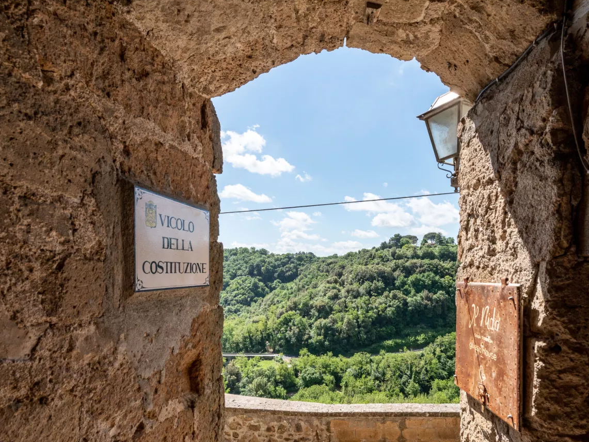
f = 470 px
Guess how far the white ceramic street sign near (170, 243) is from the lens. about 77.4 inches
